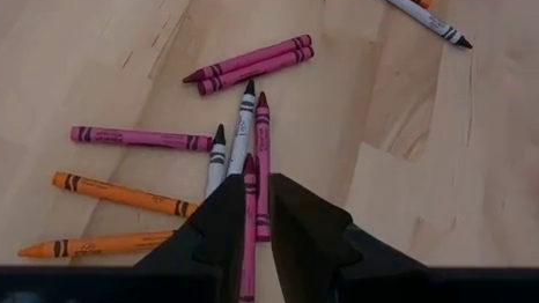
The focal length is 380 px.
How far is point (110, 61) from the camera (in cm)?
23.2
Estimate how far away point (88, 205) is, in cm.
20.5
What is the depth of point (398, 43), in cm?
27.5
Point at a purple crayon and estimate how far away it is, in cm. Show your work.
Position in the image: (95, 135)
Edges: (70, 133), (212, 144)
Apparent size = sqrt((212 - 70)^2 + (144 - 133)^2) = 142 px
True size ≈ 8.1 cm
Depth = focal length * true size / apparent size = 380 * 8.1 / 142 = 21.7 cm
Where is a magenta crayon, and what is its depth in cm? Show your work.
Position in the image: (298, 43)
Edges: (183, 81), (311, 38)
Apparent size = sqrt((311 - 183)^2 + (81 - 38)^2) = 135 px
True size ≈ 9.2 cm
Depth = focal length * true size / apparent size = 380 * 9.2 / 135 = 25.9 cm
